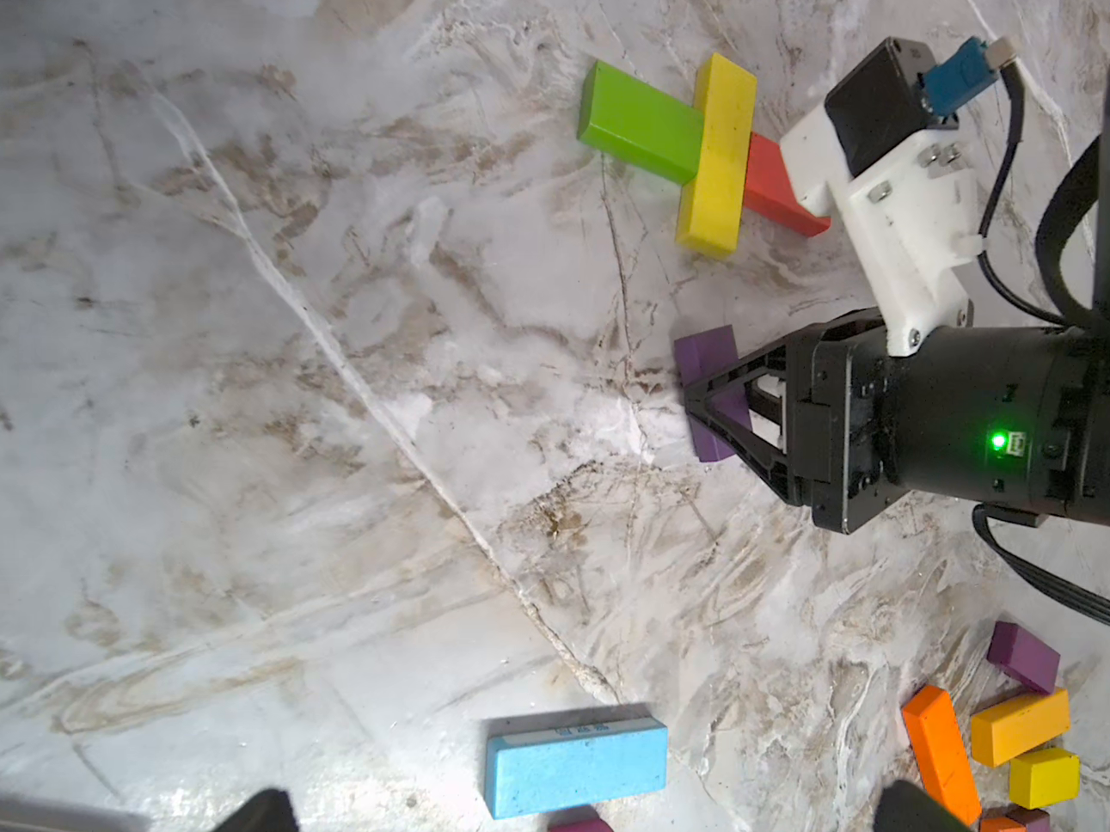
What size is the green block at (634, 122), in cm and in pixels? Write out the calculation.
Actual size ≈ 6.3 cm
Edges: (583, 97), (699, 154)
Size in pixels = sqrt((699 - 583)^2 + (154 - 97)^2) = 129 px
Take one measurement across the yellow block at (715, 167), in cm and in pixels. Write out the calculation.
Actual size ≈ 9.4 cm
Edges: (704, 252), (731, 61)
Size in pixels = sqrt((731 - 704)^2 + (252 - 61)^2) = 193 px
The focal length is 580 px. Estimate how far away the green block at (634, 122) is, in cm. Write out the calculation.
Depth = focal length * actual size / size in pixels = 580 * 6.3 / 129 = 28.3 cm
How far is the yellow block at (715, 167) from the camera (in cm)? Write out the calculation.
Depth = focal length * actual size / size in pixels = 580 * 9.4 / 193 = 28.2 cm
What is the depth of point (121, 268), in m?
0.203
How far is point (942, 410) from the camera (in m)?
0.195
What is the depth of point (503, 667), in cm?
26.0
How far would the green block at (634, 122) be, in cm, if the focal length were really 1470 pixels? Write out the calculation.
Depth = focal length * actual size / size in pixels = 1470 * 6.3 / 129 = 71.8 cm
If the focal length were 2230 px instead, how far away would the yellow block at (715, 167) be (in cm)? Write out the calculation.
Depth = focal length * actual size / size in pixels = 2230 * 9.4 / 193 = 108.6 cm
